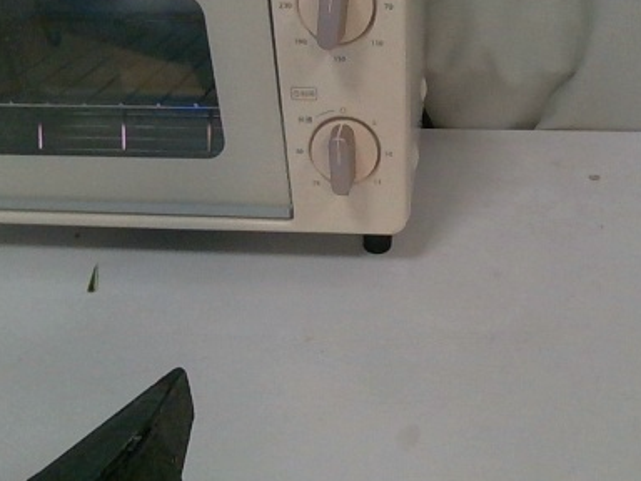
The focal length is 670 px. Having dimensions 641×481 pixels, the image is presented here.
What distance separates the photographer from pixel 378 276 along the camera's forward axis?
1.267ft

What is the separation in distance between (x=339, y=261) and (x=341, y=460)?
0.479 feet

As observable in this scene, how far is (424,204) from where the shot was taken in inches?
17.89

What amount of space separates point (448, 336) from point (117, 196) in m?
0.200

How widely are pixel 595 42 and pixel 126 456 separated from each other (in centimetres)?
50.2

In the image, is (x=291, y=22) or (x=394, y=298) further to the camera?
(x=394, y=298)

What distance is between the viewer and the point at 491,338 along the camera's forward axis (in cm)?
33.5

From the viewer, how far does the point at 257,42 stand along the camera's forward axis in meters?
0.324

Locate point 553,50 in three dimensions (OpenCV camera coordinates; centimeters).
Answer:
(18.1, -14.8, 50.0)

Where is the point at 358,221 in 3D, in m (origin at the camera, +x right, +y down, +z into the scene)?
(0.021, -0.011, 0.367)

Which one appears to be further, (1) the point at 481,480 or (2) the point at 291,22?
(2) the point at 291,22

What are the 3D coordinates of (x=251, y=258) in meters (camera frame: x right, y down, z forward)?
(-0.041, 0.011, 0.409)

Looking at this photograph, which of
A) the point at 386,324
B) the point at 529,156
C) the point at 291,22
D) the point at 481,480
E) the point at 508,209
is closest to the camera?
the point at 481,480

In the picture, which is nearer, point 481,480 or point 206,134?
point 481,480

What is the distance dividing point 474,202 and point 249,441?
241 mm

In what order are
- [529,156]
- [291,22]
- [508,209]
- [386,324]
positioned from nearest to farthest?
[291,22] → [386,324] → [508,209] → [529,156]

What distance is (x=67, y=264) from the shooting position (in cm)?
41.5

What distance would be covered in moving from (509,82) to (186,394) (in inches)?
18.90

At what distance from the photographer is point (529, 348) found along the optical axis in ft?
1.068

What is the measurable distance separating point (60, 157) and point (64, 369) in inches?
4.65

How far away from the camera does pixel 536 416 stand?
28.8cm

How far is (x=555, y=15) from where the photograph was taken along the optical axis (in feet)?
1.588

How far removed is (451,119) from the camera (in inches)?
21.98
